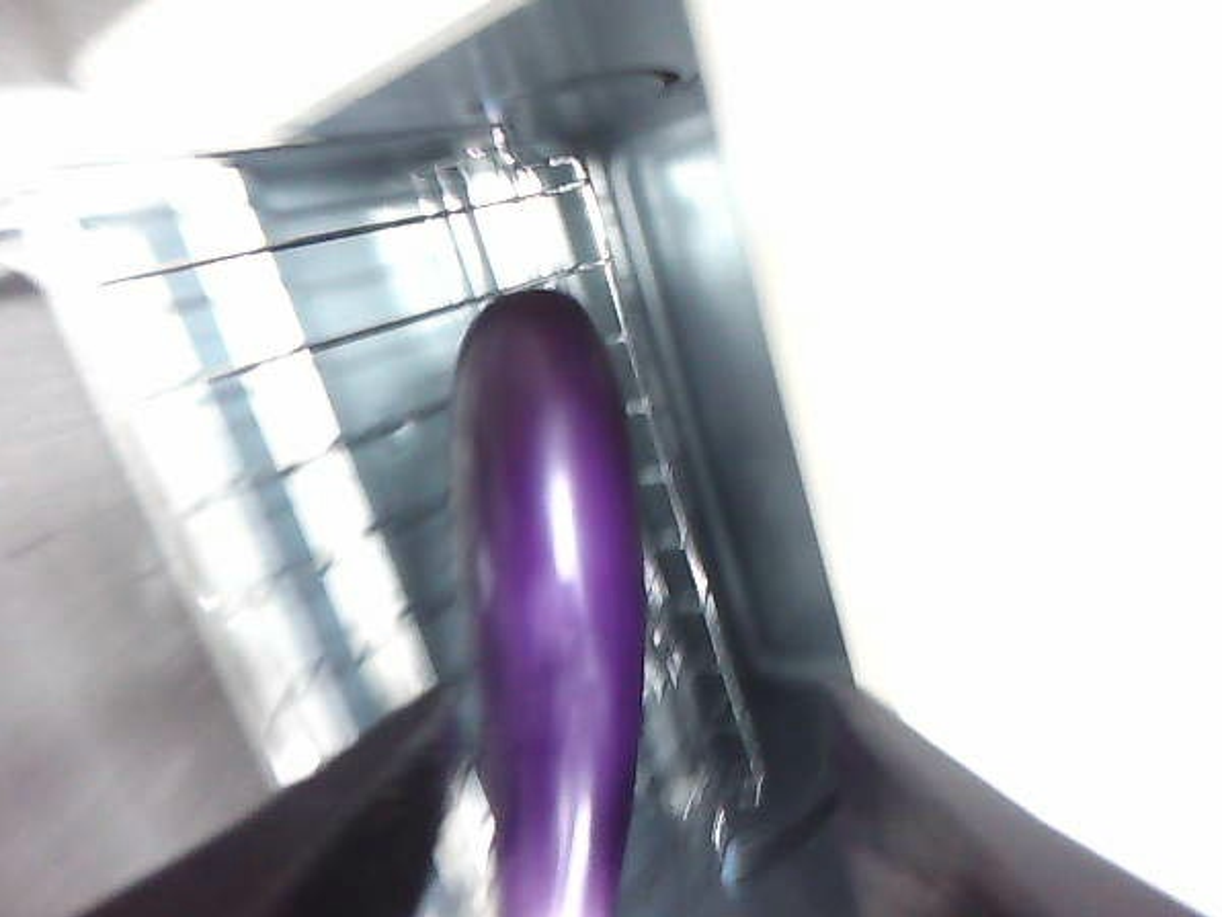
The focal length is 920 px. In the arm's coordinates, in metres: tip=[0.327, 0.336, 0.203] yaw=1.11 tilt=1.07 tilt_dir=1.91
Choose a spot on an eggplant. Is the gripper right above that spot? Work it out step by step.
Eggplant: pixel (548, 614)
Going straight down, the gripper lands at: (58, 740)
Error right in the picture ~ 0.057 m
Error up in the picture ~ 0.028 m
Picture right, in the arm's axes = (cos(yaw), sin(yaw)) = (cos(1.11), sin(1.11)) = (0.445, 0.896)
Picture up, in the arm's axes = (-sin(yaw), cos(yaw)) = (-0.896, 0.445)
Move = error right * picture right + error up * picture up = 0.057 * (0.445, 0.896) + 0.028 * (-0.896, 0.445) = (0.000, 0.064) m
New position = tip + move = (0.327, 0.336) + (0.000, 0.064) = (0.327, 0.400) m
Length of the move = sqrt(0.000**2 + 0.064**2) = 0.064 m
Lined up (within 0.02 m)? 0.064 >= 0.02, so no
